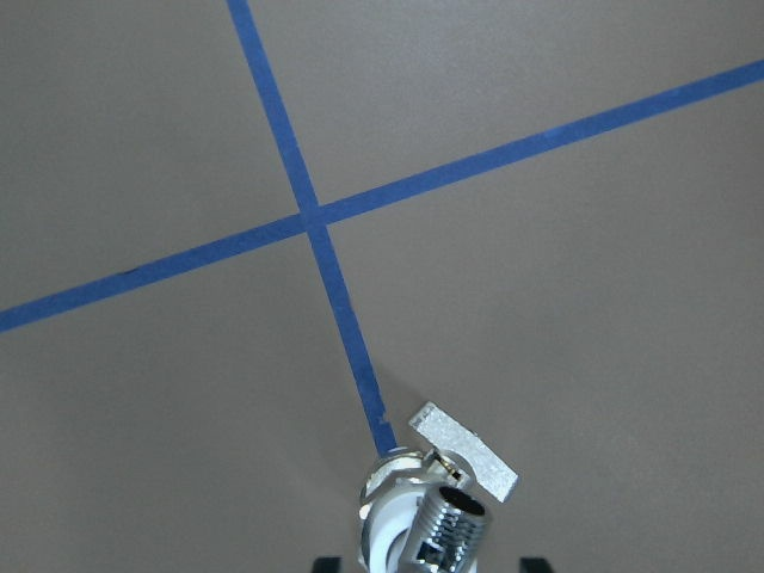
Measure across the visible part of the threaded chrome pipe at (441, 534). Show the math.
True size ≈ 1.9 cm
Edge pixels: (413, 524), (476, 548)
Size in pixels = √((476 − 413)² + (548 − 524)²) = 67 px
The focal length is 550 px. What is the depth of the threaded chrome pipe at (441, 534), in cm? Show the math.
Depth = focal length × true size / size in pixels = 550 × 1.9 / 67 = 15.6 cm
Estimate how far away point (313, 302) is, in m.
0.269
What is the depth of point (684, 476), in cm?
26.1
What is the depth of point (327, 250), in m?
0.270
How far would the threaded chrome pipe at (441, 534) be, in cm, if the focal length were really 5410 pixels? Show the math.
Depth = focal length × true size / size in pixels = 5410 × 1.9 / 67 = 153.4 cm
